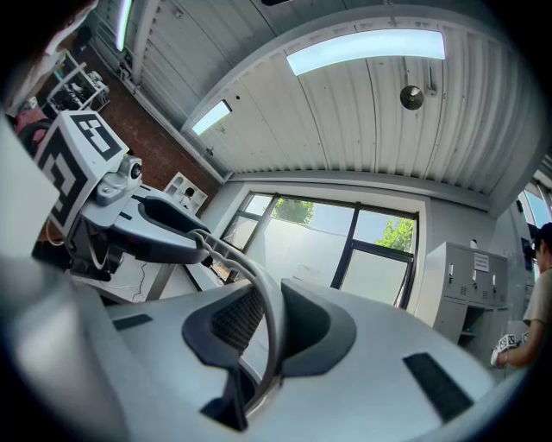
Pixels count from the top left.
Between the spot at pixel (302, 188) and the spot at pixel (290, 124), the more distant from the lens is the spot at pixel (302, 188).
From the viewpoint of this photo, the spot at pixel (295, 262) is 1.97 m away.
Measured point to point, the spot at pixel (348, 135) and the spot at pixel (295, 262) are 1.94 m apart.
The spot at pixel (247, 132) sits 2.04 m from the camera.
